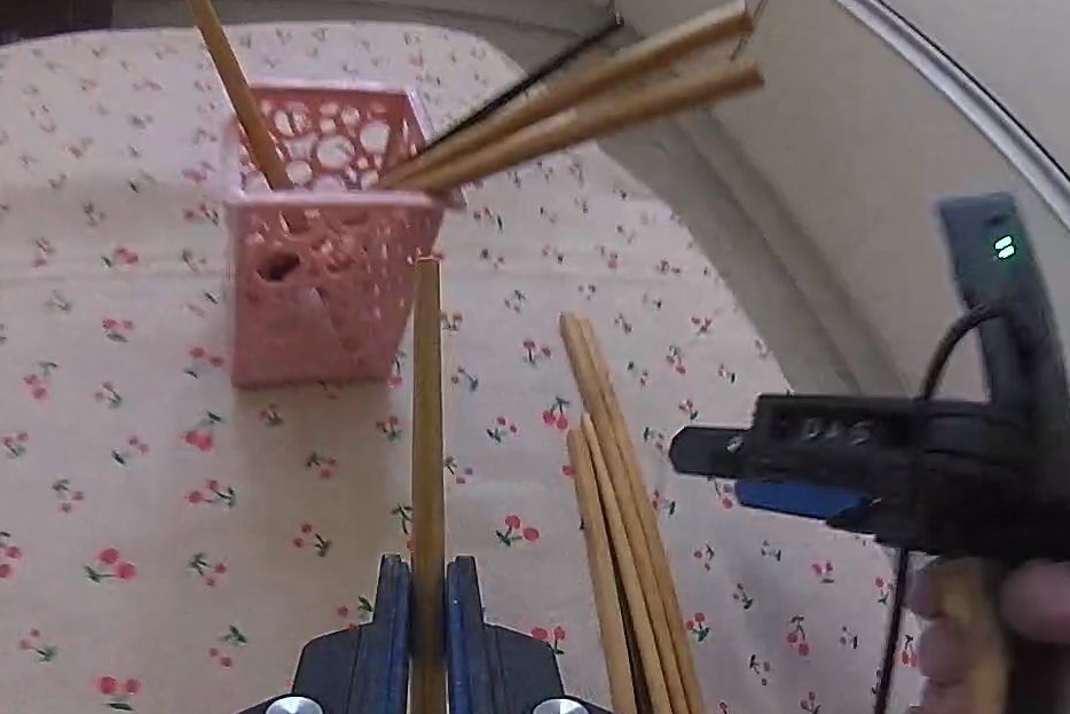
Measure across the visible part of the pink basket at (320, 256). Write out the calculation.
True size ≈ 6.9 cm
Edge pixels: (229, 236), (437, 229)
Size in pixels = √((437 - 229)² + (236 - 229)²) = 208 px
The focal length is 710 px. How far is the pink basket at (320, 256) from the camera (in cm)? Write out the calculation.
Distance from the camera = focal length × true size / size in pixels = 710 × 6.9 / 208 = 23.6 cm
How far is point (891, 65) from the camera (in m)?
0.65
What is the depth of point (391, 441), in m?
0.28
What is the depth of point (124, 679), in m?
0.20
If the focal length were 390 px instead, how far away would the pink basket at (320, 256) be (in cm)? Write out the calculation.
Distance from the camera = focal length × true size / size in pixels = 390 × 6.9 / 208 = 12.9 cm
